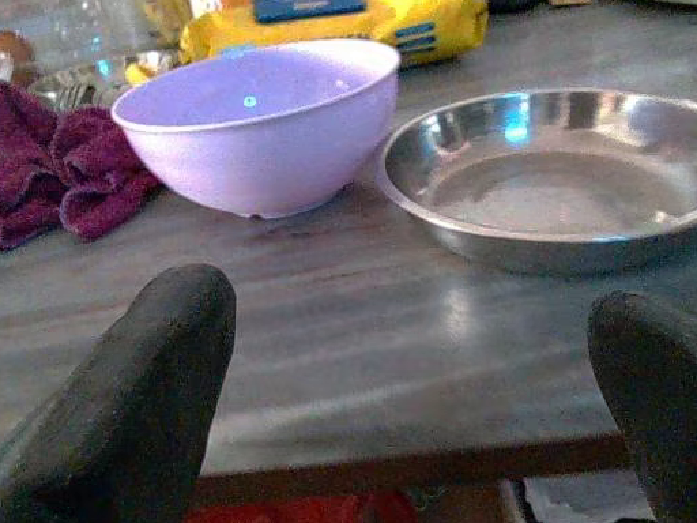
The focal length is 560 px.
* **the surface at <94, 387> → the surface at <466, 138> length:** 23.2 centimeters
* **the surface at <588, 245> depth value:** 17.7 centimeters
* **distance between the surface at <419, 297> and the surface at <588, 245>:** 6.3 centimeters
* **range to the surface at <398, 298>:** 20.8 centimeters
* **nearest to cam (the surface at <542, 188>|the surface at <419, 297>):** the surface at <419, 297>
* **closer: the surface at <94, 387> or the surface at <105, 271>:** the surface at <94, 387>
